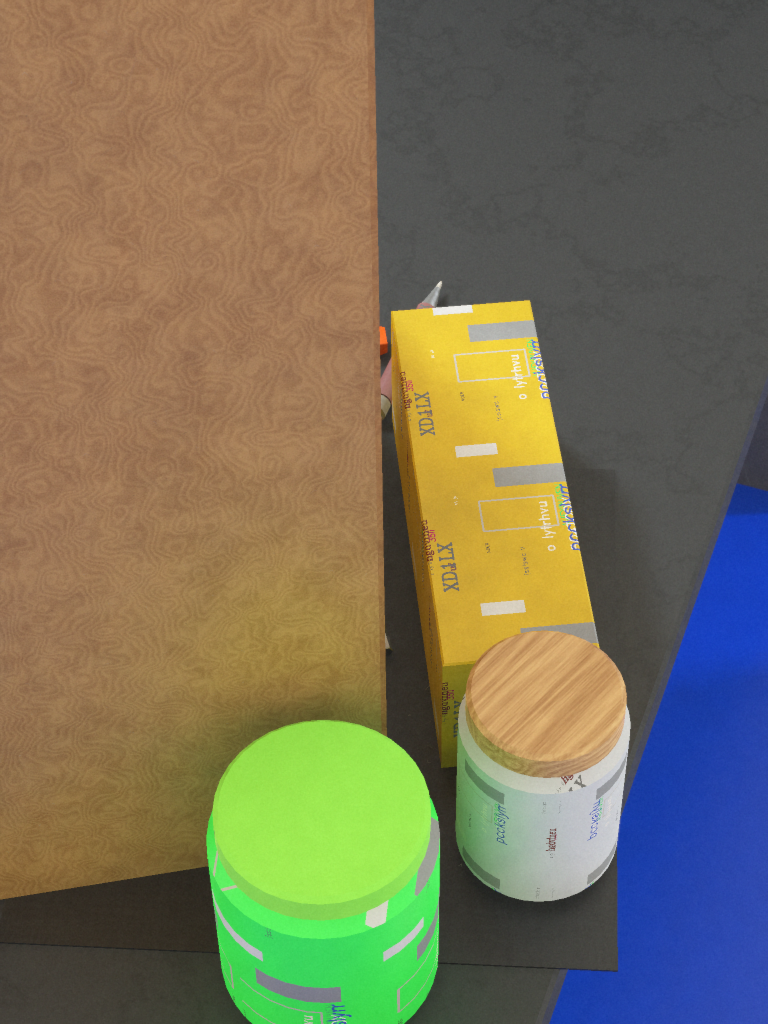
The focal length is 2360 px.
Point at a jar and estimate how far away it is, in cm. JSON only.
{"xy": [541, 765], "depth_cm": 88.2}
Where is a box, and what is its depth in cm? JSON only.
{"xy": [481, 492], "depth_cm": 100.3}
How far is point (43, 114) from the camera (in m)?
0.66
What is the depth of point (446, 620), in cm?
95.9
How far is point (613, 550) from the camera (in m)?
1.08
